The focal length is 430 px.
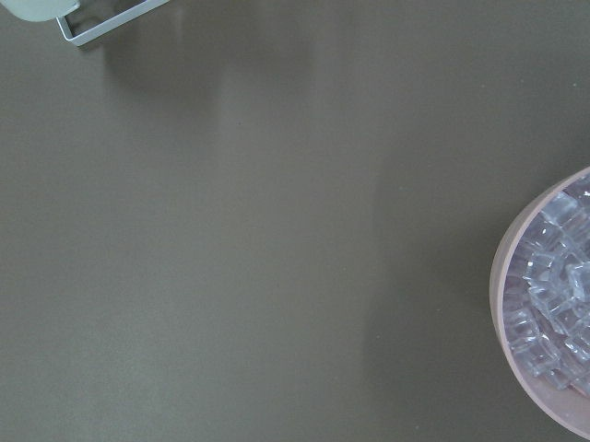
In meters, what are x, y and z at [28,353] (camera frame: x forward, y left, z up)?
(0.418, 0.261, -0.127)

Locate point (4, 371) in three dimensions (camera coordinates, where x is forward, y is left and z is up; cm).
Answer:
(42.1, 28.8, -14.7)

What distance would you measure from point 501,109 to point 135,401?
1.397 feet

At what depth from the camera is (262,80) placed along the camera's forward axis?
38.2cm

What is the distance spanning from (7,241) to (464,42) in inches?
18.00

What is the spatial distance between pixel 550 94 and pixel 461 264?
16.2 cm

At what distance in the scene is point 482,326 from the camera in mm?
375

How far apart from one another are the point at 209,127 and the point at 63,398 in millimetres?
299

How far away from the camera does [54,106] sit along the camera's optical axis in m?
0.40

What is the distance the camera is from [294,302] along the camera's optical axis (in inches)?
15.37

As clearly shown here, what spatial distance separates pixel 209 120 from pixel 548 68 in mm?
293

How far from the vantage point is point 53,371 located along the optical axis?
1.365ft

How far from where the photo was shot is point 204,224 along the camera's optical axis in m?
0.39

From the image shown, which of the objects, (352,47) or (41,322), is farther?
(41,322)

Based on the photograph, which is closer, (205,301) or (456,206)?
(456,206)

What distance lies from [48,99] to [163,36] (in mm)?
125

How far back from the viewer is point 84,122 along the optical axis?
39.9 cm

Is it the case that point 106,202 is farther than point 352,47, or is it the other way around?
point 106,202

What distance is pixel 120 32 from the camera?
1.282 ft

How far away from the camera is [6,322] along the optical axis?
1.371 feet

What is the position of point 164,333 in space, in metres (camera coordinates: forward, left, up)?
(0.404, 0.123, -0.104)
